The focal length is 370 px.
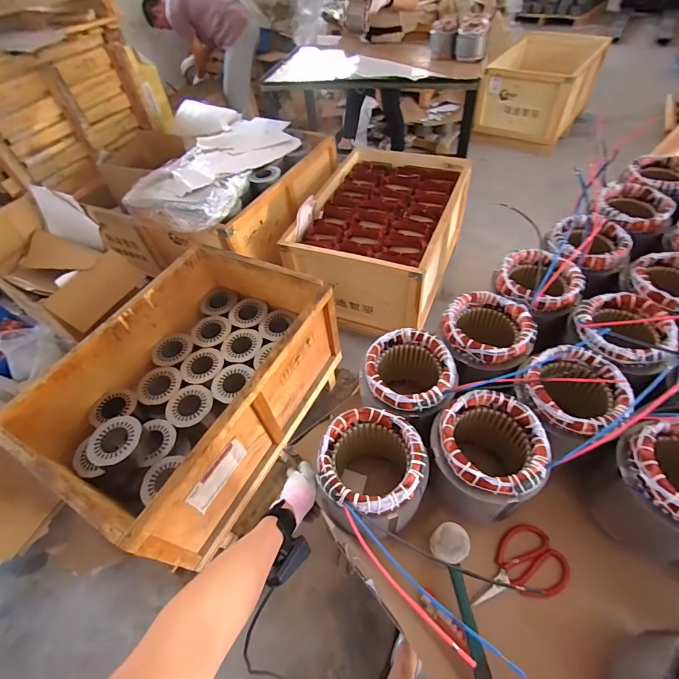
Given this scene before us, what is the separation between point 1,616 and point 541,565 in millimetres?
1630

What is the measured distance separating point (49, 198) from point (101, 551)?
130.5cm

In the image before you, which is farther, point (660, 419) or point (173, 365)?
point (173, 365)

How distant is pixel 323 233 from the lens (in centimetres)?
159.0

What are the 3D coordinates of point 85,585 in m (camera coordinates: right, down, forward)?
(-0.829, 0.802, 1.196)

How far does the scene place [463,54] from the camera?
161.9 cm

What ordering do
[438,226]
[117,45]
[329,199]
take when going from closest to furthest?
[438,226] < [329,199] < [117,45]

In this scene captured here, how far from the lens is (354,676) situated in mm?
1027

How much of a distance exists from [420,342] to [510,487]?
0.248m

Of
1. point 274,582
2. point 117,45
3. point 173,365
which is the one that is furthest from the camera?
point 117,45

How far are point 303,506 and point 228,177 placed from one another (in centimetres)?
142.0

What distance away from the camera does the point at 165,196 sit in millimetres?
1550

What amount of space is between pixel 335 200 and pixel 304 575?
58.91 inches

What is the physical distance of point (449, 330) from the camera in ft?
1.995

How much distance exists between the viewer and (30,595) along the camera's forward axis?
1.244 meters

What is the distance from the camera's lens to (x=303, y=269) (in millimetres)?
1550

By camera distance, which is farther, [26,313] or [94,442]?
[26,313]

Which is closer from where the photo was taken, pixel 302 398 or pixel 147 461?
pixel 147 461

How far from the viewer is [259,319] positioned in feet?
4.457

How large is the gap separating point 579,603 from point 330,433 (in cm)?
44.0

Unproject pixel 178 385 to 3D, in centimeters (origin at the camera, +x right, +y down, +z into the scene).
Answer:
(-52.9, 15.2, 120.9)

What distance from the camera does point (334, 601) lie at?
1.132 m

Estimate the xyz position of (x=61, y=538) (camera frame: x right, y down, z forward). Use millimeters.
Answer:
(-975, 697, 1288)
